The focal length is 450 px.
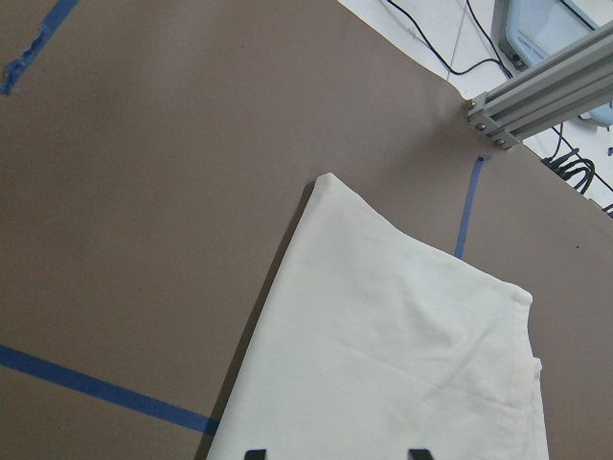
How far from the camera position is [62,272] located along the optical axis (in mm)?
276

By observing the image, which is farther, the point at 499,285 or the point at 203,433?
the point at 499,285

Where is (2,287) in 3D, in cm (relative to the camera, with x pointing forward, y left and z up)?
(25.9, 17.8, -3.2)

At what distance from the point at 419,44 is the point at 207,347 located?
54.5 centimetres

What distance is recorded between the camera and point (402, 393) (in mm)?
380

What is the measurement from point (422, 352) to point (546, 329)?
0.604 feet

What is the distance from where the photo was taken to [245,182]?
35.2 cm

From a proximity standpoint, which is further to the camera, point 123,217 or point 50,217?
point 123,217

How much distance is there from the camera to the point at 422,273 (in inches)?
16.55

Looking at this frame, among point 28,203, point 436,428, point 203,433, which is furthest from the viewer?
point 436,428

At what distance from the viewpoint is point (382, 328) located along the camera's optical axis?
0.384 metres

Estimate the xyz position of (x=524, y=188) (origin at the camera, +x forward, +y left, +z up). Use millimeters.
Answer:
(525, -256, 52)

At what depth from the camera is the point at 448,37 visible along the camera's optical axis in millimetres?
691

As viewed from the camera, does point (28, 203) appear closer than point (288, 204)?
Yes

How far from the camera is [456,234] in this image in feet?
1.488

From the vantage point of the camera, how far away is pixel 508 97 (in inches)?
17.76

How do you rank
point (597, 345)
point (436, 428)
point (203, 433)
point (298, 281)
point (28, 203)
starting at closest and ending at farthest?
point (28, 203) → point (203, 433) → point (298, 281) → point (436, 428) → point (597, 345)

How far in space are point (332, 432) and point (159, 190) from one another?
22.3 cm

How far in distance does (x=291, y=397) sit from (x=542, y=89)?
36.8 cm

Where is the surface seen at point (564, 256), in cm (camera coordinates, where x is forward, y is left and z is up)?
(53.6, -31.0, -2.9)

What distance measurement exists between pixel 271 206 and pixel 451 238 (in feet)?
0.651

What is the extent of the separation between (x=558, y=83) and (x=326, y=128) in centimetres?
22.6

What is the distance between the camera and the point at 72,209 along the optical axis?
0.287 m
